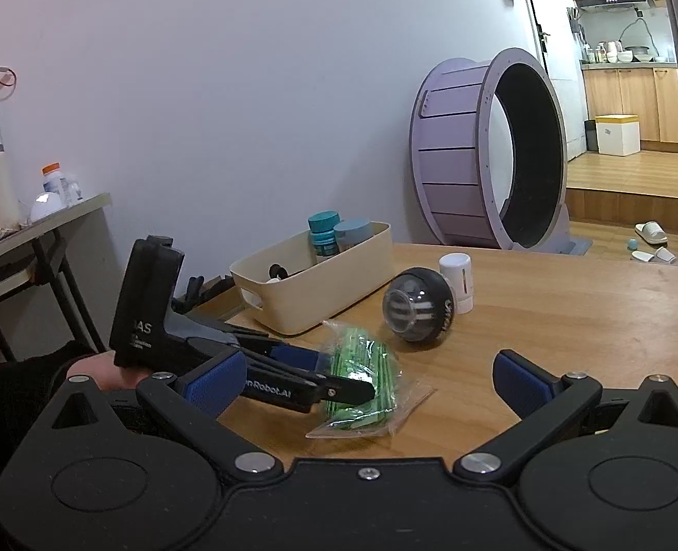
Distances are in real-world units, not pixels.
Between the spot at pixel 637,346 and the spot at pixel 653,413, what's the distance?
Answer: Approx. 26.6 centimeters.
Between the spot at pixel 153,95 and the spot at pixel 576,168, what's the distance?
Answer: Approx. 250.3 centimeters.
Between the spot at pixel 349,411 and the spot at pixel 123,95, what's the distance?
Answer: Approx. 91.1 centimeters.
How far does the camera sit from the spot at pixel 501,9?
Answer: Approx. 162.3 centimeters.
